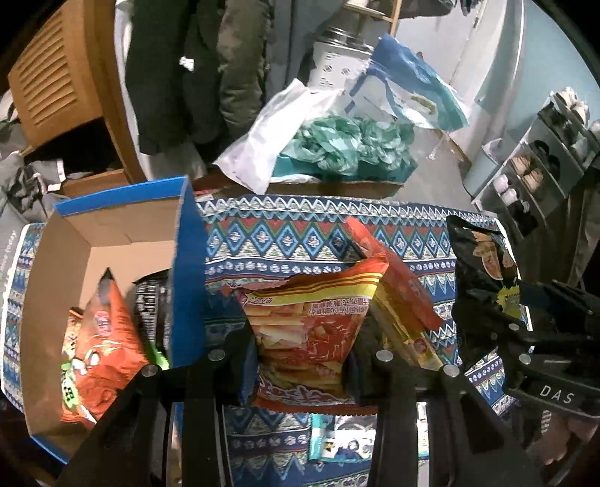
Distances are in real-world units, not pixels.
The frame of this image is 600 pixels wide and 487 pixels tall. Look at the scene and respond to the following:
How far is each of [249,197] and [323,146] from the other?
169 millimetres

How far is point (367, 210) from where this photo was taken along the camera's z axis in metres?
0.34

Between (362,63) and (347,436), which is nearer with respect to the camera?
(347,436)

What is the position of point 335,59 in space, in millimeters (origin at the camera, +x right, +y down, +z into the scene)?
(98, -526, 456)

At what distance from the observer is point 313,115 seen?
0.41 meters

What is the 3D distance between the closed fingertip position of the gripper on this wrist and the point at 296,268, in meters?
0.16

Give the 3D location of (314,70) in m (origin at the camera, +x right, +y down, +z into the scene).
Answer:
(0.044, -0.501, 0.485)

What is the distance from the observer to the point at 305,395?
86 millimetres

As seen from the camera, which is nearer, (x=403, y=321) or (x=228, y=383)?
(x=228, y=383)

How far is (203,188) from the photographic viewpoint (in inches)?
27.42

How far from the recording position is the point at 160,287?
22.8cm

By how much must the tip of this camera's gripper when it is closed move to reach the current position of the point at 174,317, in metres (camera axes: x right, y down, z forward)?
(-0.088, 0.012, 0.013)

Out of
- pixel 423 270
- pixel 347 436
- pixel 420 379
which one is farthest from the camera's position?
pixel 423 270

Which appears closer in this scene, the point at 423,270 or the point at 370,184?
the point at 423,270

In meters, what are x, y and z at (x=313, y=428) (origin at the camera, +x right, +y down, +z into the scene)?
(0.016, 0.191, 0.196)

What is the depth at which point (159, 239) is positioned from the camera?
11.08 inches

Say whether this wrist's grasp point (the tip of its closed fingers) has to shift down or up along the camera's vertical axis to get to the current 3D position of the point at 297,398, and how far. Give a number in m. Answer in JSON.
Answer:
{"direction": "down", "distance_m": 0.030}

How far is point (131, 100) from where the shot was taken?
1.019ft

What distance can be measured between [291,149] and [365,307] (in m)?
0.37

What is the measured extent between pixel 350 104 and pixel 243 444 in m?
0.66

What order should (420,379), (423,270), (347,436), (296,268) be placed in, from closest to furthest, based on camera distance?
(420,379), (347,436), (296,268), (423,270)

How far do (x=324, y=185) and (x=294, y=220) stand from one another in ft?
0.62

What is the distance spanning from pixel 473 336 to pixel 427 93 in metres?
0.42

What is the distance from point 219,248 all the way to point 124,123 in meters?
0.57

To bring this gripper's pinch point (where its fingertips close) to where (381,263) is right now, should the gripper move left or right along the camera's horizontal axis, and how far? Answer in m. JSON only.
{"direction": "right", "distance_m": 0.036}

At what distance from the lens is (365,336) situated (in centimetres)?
9.0

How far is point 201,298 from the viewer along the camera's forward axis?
9.38 inches
